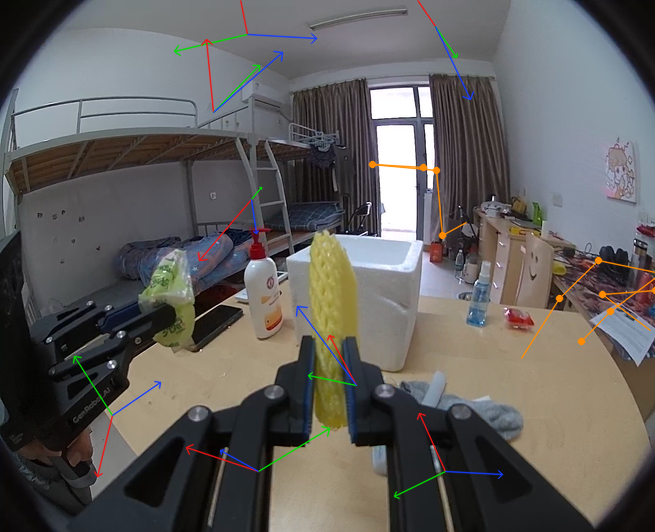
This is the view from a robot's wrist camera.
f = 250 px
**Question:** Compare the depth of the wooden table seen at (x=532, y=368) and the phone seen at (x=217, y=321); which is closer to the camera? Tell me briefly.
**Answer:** Going with the wooden table.

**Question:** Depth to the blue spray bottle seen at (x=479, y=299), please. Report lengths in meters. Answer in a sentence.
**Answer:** The depth is 0.419 m.

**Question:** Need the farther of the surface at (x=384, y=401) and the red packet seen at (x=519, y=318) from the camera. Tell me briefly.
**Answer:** The red packet seen at (x=519, y=318), I'd say.

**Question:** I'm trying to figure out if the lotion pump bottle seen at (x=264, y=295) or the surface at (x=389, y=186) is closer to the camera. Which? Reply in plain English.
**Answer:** The lotion pump bottle seen at (x=264, y=295), by the look of it.

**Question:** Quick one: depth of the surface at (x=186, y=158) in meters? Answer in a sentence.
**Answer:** The depth is 2.070 m.

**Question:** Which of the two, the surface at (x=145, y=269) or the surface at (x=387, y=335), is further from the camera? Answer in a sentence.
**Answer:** The surface at (x=145, y=269) is the more distant one.

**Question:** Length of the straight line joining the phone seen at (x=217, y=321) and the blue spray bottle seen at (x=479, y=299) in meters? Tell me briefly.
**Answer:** About 0.530 m.

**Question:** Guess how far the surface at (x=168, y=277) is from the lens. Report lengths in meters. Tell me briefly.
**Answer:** 0.166 m from the camera.

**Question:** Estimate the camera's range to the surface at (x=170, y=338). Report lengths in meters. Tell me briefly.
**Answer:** Depth: 0.161 m.

